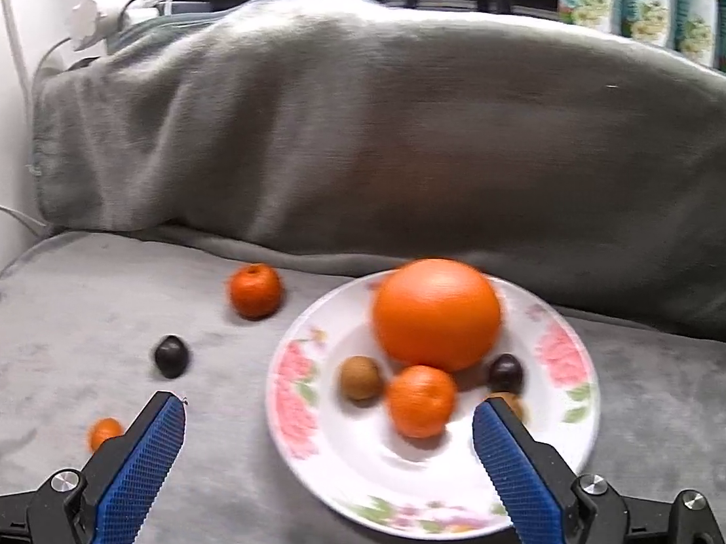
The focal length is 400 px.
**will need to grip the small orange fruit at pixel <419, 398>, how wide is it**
Probably around 3.5 centimeters.

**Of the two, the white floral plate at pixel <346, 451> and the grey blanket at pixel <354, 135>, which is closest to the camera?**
The white floral plate is nearer.

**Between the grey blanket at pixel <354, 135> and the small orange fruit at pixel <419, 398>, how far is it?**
The distance is about 16.4 centimeters.

